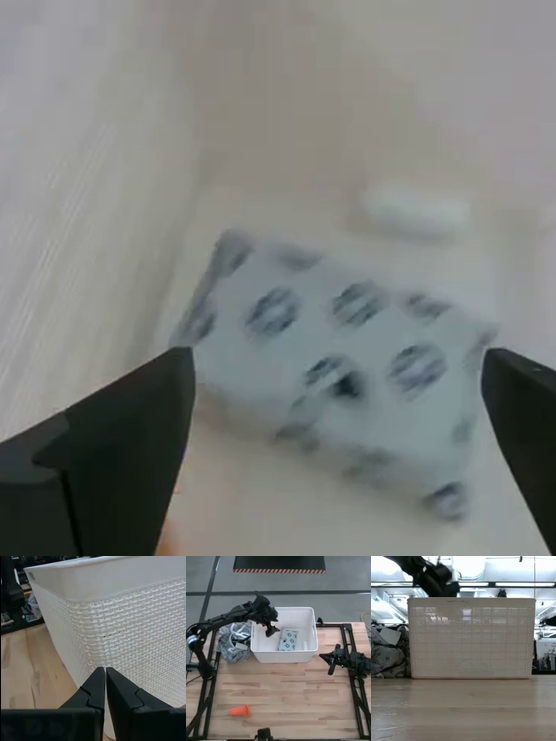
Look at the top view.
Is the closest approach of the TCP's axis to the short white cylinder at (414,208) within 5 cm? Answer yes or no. No.
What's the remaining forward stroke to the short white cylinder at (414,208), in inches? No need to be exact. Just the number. 10
